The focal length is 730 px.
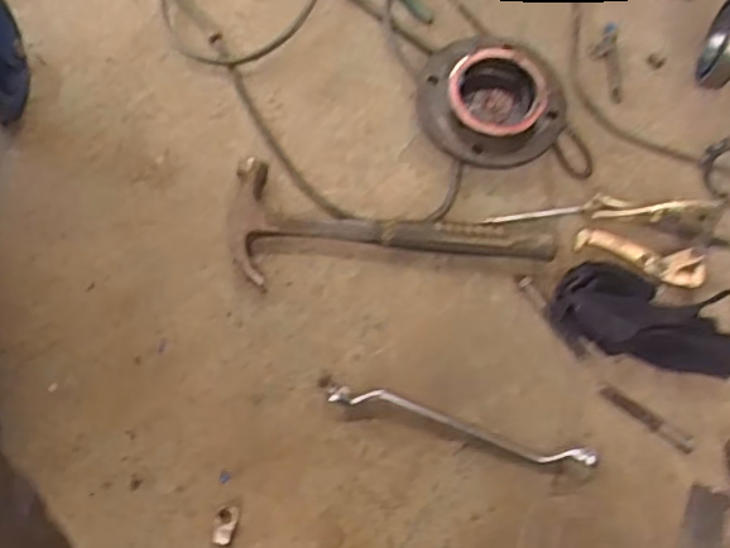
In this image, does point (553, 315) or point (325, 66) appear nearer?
point (553, 315)

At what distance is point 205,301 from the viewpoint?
0.71 meters

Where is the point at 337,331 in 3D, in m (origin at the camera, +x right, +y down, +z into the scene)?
(-0.026, 0.055, 0.701)

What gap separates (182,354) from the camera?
0.69 m

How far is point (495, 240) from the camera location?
70.9cm

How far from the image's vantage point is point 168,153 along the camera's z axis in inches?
29.90

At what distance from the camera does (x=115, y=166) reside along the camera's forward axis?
754 mm

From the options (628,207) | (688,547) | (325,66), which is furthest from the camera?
(325,66)

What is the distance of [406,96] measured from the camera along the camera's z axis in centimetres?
79.3

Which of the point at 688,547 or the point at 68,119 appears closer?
the point at 688,547

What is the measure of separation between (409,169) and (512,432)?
0.28 metres

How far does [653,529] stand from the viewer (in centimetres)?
63.4

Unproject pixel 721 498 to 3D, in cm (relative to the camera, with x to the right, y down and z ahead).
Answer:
(31.9, 20.1, 65.1)

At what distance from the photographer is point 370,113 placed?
782 millimetres

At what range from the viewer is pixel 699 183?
76.3cm

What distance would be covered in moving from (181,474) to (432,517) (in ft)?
0.75

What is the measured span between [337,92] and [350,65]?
3.8 centimetres

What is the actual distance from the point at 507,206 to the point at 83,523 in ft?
1.63

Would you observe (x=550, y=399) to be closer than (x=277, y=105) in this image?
Yes

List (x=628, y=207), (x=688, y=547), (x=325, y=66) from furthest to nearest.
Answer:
1. (x=325, y=66)
2. (x=628, y=207)
3. (x=688, y=547)

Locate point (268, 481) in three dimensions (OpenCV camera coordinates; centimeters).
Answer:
(-8.6, 18.6, 65.0)

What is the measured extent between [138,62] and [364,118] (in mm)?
257

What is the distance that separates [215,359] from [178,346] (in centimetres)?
3.7
